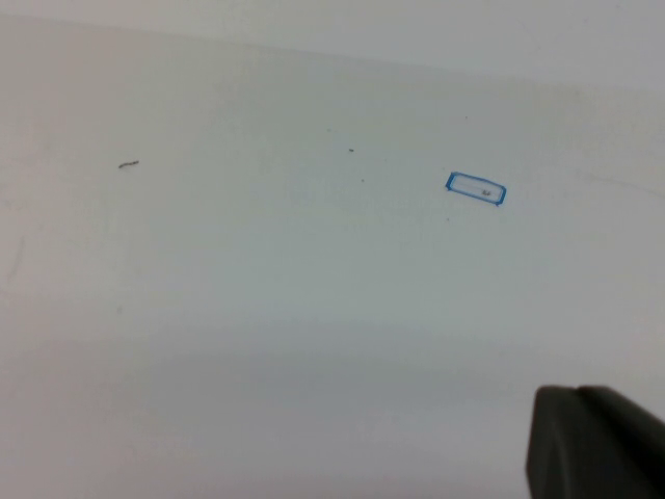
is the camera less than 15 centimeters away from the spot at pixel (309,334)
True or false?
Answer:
false
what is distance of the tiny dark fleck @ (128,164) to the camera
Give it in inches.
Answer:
approximately 15.4 inches
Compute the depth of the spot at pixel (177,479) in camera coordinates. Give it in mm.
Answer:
approximately 252 millimeters
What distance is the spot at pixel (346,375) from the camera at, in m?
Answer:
approximately 0.298 meters
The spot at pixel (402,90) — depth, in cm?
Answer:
approximately 50.6 centimeters
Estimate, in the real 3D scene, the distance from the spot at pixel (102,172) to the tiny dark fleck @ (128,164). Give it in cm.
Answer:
approximately 1.7 centimeters
